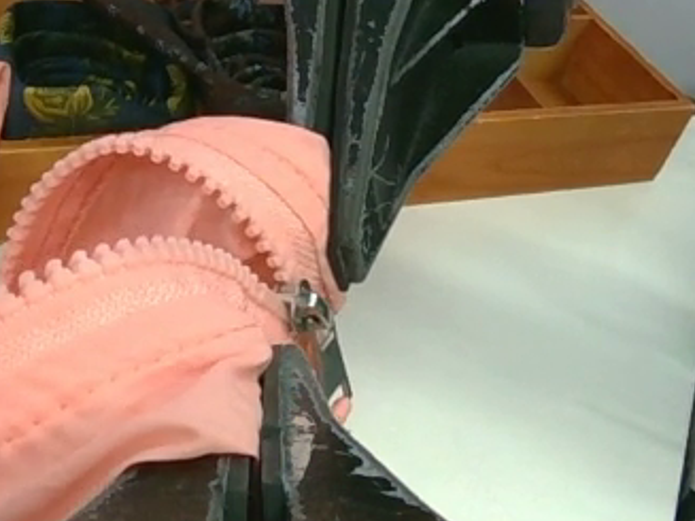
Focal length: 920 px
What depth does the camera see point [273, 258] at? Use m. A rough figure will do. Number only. 0.15
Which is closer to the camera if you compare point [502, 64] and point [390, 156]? point [390, 156]
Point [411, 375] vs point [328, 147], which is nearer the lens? point [328, 147]
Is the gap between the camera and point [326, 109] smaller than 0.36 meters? yes
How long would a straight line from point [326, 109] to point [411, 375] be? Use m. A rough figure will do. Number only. 0.21
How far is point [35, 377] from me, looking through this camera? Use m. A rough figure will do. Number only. 0.10
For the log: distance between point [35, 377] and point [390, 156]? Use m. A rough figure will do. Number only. 0.10
